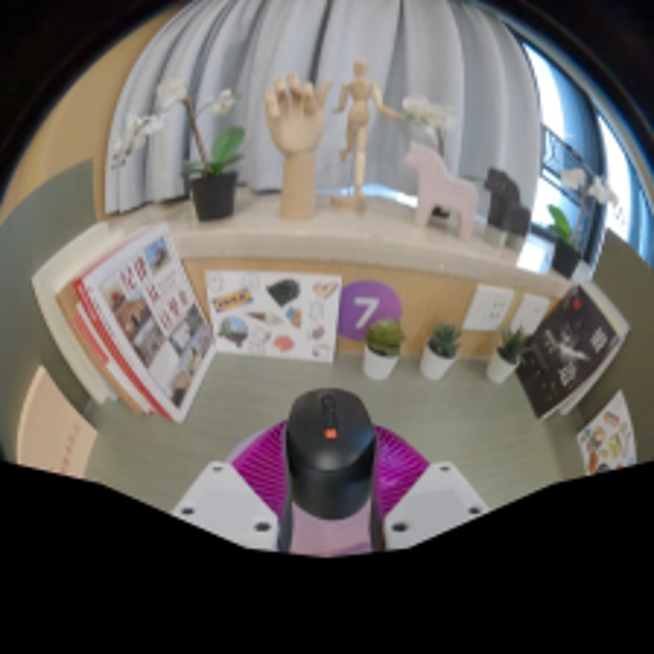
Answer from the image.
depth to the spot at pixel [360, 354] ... 459 millimeters
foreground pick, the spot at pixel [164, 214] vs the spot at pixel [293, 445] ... the spot at pixel [293, 445]
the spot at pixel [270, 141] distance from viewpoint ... 483 millimeters
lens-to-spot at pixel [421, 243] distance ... 334 millimeters
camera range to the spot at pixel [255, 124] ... 454 millimeters
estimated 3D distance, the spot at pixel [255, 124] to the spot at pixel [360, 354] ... 593 millimeters
